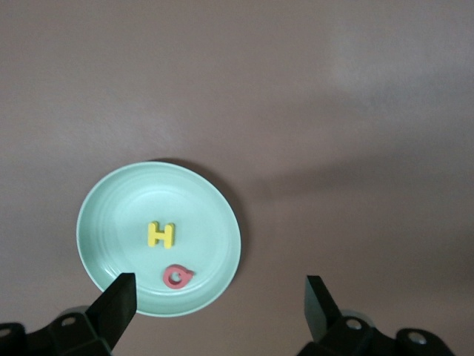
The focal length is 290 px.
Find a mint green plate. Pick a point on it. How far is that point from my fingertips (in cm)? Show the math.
Where the fingertips would meet: pixel (221, 289), depth ≈ 16.4 cm
Mint green plate: pixel (142, 193), depth ≈ 35.3 cm
Ahead = object depth - fingertip depth = 35.3 - 16.4 = 18.9 cm
Right of the fingertips ≈ -10.9 cm
Down from the fingertips ≈ -4.7 cm
Total distance = √(ahead² + right² + down²) = √(18.9² + (-10.9)² + (-4.7)²) = 22.3 cm
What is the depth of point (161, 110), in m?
0.34
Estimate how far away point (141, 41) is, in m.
0.32
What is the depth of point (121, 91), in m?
0.34
